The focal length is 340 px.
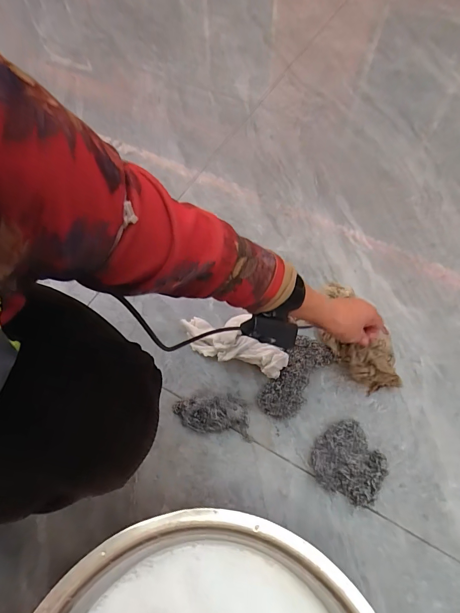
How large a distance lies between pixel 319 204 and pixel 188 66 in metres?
0.748

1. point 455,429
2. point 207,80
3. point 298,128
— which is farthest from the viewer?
point 207,80

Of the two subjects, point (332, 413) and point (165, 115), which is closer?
point (332, 413)

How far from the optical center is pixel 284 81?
1010 millimetres

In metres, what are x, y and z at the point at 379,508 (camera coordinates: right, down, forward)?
(0.222, 0.300, 0.511)

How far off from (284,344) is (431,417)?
328 millimetres

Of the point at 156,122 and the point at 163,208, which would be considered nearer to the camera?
the point at 163,208

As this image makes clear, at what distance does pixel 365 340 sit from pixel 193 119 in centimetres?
78.3

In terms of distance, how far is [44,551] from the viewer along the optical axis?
1.636 feet

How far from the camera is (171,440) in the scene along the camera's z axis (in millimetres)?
560

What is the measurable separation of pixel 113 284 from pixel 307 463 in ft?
1.429

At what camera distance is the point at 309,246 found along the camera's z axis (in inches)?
29.29

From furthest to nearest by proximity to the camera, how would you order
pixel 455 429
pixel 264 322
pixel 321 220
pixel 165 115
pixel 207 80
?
pixel 207 80 > pixel 165 115 > pixel 321 220 > pixel 455 429 > pixel 264 322

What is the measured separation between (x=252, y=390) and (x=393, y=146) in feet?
2.320

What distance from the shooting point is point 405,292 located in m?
0.688

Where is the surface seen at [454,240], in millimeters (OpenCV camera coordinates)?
(475, -141, 730)

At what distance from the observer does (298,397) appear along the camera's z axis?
57.1cm

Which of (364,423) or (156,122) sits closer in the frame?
(364,423)

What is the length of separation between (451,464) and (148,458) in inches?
18.80

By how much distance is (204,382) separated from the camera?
0.607 metres

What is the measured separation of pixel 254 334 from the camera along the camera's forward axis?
0.424 meters

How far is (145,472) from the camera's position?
541 millimetres

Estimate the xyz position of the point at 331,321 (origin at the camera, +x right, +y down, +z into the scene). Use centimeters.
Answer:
(13.9, 2.0, 47.3)
